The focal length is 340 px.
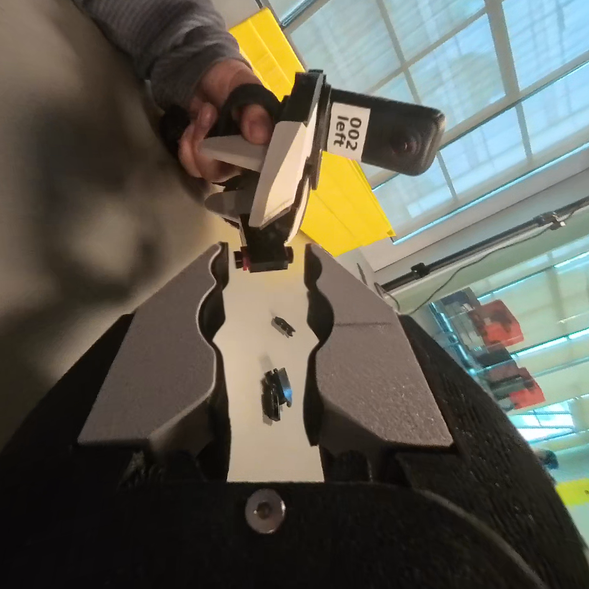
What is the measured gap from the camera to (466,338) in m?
3.673

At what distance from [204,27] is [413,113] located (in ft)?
0.506

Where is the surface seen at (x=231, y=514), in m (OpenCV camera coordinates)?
(-0.010, 0.032, 0.051)

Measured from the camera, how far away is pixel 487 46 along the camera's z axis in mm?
2558

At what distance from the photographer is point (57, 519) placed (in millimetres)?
51

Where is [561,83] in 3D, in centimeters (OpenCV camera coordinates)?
(211.2, -169.8, 279.8)

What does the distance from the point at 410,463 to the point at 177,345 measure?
0.056 metres

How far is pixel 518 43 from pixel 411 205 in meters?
1.413

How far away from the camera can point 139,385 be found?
0.239 feet

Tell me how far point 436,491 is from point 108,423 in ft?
0.199

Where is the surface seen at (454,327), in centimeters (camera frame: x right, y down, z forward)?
(162.5, 32.5, 366.8)

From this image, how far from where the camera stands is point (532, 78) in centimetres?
274.6

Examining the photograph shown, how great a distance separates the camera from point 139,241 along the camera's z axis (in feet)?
0.544

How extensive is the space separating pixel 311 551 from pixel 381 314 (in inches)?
2.40

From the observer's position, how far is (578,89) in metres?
2.842

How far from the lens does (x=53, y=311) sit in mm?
112

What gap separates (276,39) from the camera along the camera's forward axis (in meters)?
0.405
